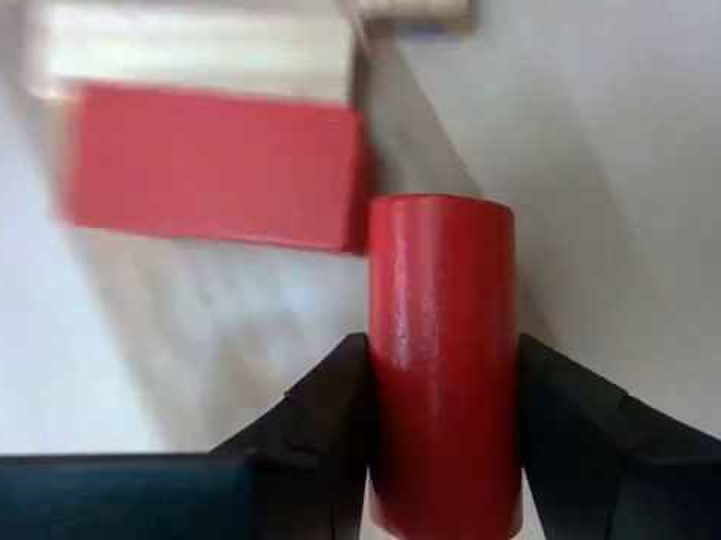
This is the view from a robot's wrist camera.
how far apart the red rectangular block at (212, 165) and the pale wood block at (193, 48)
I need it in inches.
about 1.4 in
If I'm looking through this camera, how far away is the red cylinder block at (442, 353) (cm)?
about 8.1 cm
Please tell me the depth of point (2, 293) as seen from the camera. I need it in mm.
about 136 mm
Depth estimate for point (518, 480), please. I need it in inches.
about 3.4 in
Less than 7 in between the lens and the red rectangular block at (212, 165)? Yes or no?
yes
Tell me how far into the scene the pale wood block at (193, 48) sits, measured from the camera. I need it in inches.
about 4.6 in
